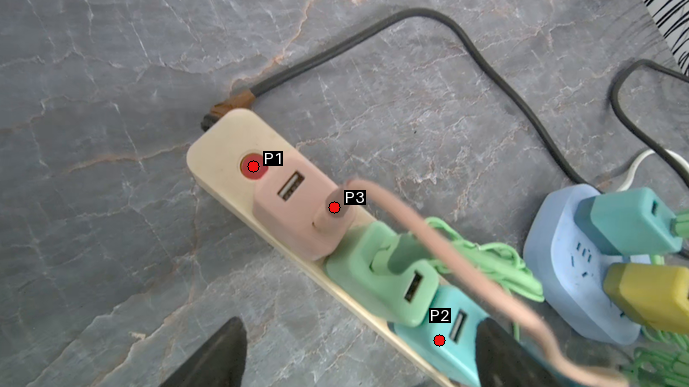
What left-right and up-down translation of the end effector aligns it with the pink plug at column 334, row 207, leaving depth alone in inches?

0 in to the left; 1 in up.

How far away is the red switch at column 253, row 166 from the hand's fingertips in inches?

Roughly 4 in.

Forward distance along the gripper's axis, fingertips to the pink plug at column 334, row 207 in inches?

Roughly 1 in.

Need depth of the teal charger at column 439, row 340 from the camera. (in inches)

Roughly 5 in.

